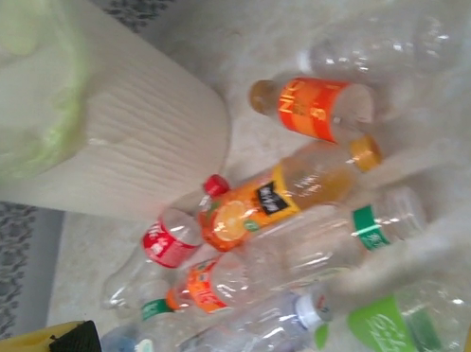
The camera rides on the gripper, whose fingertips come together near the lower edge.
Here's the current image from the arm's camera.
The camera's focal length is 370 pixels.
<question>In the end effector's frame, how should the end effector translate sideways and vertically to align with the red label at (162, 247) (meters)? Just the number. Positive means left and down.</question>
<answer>0.139, 0.173</answer>
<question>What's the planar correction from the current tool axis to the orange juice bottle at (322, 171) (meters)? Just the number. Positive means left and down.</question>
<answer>-0.039, 0.052</answer>
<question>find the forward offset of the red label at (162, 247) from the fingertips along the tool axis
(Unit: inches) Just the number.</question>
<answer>12.1</answer>
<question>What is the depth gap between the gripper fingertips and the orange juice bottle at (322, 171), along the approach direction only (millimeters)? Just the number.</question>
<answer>246</answer>
